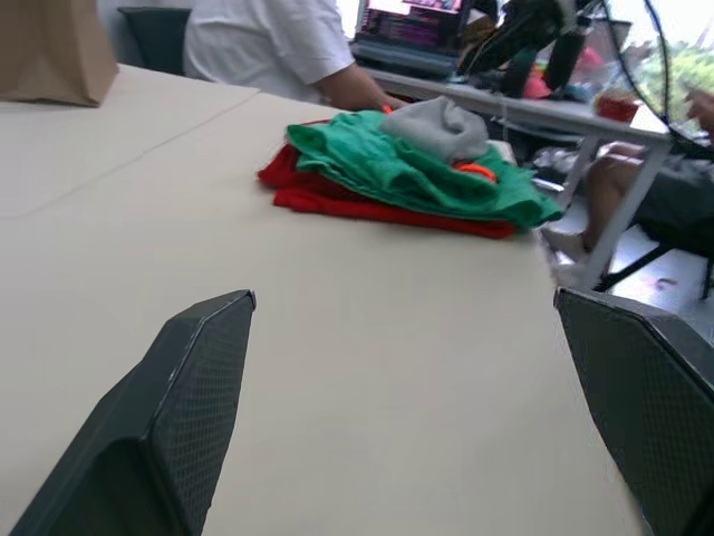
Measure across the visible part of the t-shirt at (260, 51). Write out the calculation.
Actual span ≈ 34.9 cm
Edges: (184, 51), (349, 51)
Span in pixels = 349 − 184 = 165 px
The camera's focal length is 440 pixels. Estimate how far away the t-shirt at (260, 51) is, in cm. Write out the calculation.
Depth = focal length × actual span ÷ span in pixels = 440 × 34.9 ÷ 165 = 93.1 cm
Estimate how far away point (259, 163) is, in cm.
44.8
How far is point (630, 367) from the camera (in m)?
0.07
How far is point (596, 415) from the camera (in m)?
0.09
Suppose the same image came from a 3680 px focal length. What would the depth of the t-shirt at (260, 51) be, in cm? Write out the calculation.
Depth = focal length × actual span ÷ span in pixels = 3680 × 34.9 ÷ 165 = 778.4 cm
